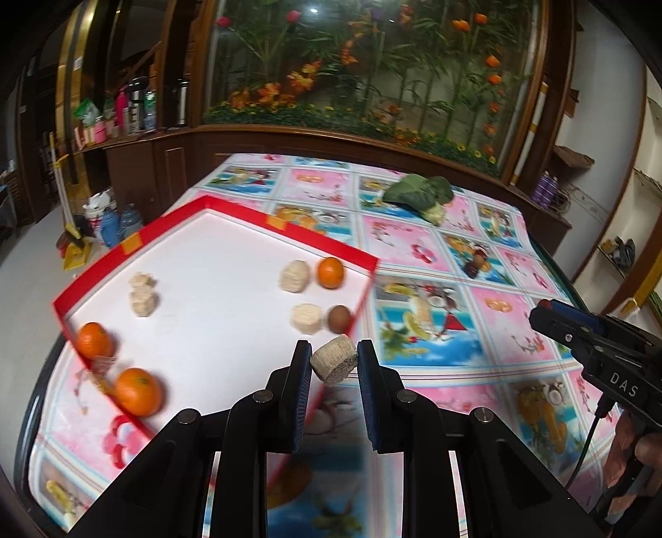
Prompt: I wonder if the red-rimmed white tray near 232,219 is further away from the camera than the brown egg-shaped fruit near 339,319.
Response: yes

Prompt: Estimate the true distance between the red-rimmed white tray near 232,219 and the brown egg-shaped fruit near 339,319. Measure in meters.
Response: 0.234 meters

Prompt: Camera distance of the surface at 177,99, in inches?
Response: 41.4 inches

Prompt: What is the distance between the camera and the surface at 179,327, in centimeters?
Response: 21.4 centimeters

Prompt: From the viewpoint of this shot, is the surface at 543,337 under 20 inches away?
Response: yes

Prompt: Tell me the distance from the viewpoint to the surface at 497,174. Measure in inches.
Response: 49.8 inches

